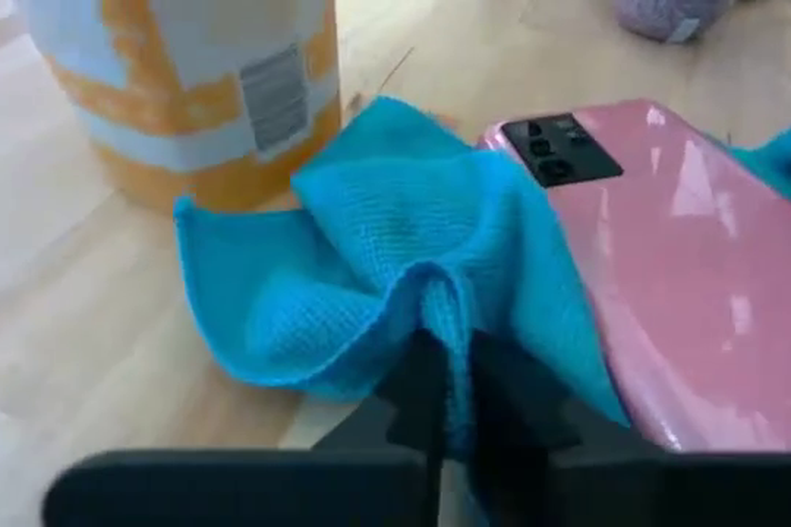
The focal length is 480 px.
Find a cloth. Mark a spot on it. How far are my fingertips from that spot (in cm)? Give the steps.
Where the fingertips would meet: at (455, 351), depth ≈ 11.0 cm
Cloth: at (422, 246), depth ≈ 12.1 cm
Forward = object depth − fingertip depth = 12.1 − 11.0 = 1.1 cm
Right of the fingertips ≈ -0.7 cm
Down from the fingertips ≈ -2.5 cm
Distance = √(forward² + right² + down²) = √(1.1² + (-0.7)² + (-2.5)²) = 2.8 cm
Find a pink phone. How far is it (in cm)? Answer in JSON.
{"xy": [731, 290], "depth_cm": 10.6}
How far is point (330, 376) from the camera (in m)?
0.10
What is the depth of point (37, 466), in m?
0.10
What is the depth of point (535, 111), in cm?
21.8
